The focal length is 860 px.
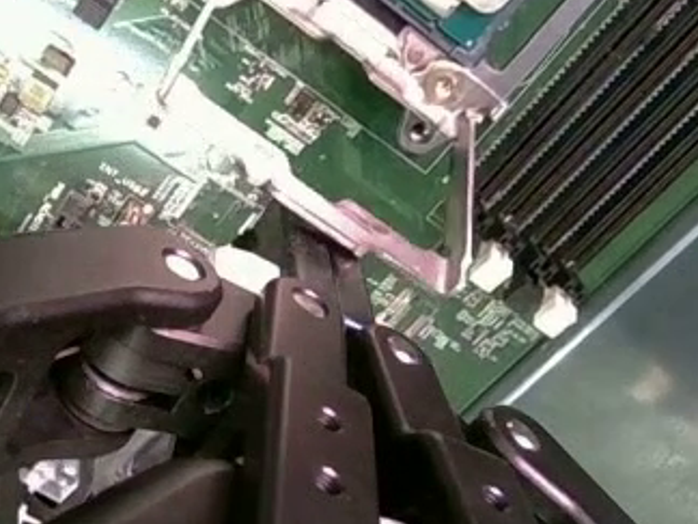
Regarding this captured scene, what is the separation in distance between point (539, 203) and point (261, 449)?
0.137 metres

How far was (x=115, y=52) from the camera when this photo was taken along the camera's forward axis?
190 mm

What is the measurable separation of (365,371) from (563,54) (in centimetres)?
10.2

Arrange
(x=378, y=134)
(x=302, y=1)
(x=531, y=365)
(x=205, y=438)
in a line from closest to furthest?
(x=205, y=438) < (x=302, y=1) < (x=378, y=134) < (x=531, y=365)

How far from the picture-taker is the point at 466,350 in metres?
0.233

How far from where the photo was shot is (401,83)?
0.633 ft

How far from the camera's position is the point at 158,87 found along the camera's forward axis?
195 mm

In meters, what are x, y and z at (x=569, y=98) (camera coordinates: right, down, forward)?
(0.048, -0.036, 0.200)

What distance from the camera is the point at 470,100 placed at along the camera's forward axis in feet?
0.646

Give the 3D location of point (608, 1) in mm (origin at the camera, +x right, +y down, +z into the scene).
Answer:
(54, -55, 192)

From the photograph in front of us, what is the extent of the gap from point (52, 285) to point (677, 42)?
153mm

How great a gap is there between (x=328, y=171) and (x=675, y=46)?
0.080 metres

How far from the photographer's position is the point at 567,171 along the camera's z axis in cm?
20.7

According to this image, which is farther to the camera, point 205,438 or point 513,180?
point 513,180

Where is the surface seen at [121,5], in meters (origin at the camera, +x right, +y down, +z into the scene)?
(-0.050, -0.057, 0.186)

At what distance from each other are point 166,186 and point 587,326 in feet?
0.363

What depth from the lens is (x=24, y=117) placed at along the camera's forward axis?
0.196 m

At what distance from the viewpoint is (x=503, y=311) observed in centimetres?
22.8

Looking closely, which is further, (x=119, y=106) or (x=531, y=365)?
(x=531, y=365)

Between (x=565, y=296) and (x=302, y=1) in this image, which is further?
(x=565, y=296)

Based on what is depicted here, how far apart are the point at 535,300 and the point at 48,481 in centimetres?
15.9

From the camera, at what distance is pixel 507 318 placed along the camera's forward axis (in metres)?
0.229

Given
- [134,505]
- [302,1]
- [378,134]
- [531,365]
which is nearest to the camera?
[134,505]
